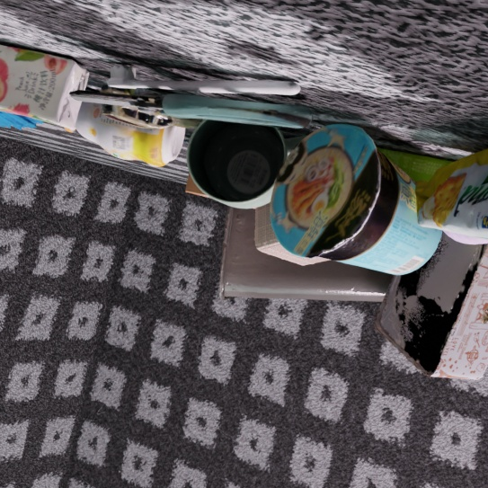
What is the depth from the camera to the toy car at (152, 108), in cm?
71.5
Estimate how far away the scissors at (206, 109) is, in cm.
60.8
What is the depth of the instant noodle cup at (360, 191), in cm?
68.2
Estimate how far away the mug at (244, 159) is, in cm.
73.6
